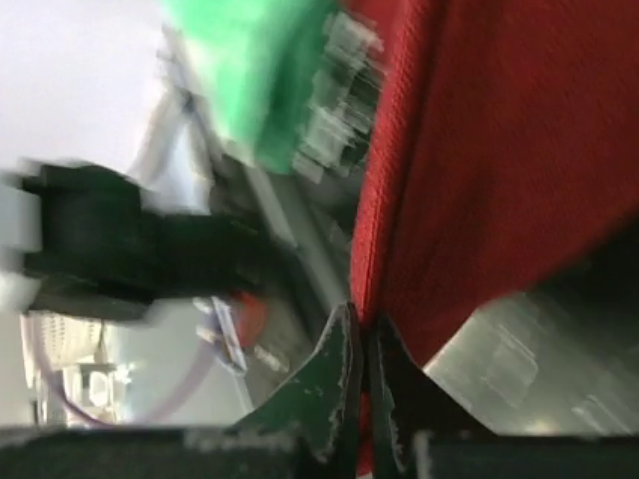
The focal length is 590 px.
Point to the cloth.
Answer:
(577,79)

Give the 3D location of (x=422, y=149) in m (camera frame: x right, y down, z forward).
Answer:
(0.022, -0.019, 0.125)

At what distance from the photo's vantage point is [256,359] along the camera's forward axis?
425mm

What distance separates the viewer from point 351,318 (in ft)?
0.443

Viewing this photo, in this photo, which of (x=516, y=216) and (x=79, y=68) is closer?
(x=516, y=216)

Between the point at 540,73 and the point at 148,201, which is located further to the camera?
the point at 148,201

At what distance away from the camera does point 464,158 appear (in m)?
0.135

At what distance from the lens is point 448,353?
25.8cm

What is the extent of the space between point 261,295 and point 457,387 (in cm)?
19.1

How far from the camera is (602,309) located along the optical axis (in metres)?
0.192

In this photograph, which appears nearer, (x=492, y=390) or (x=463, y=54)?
(x=463, y=54)

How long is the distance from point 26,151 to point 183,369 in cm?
29.5

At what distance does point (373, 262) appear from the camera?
0.126 meters

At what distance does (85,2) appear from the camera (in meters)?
0.573

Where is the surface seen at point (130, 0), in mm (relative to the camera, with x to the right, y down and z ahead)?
(-181, -230, 586)

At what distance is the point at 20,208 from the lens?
0.330 m

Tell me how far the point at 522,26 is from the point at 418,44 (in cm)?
3.0

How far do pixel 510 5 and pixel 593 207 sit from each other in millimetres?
68
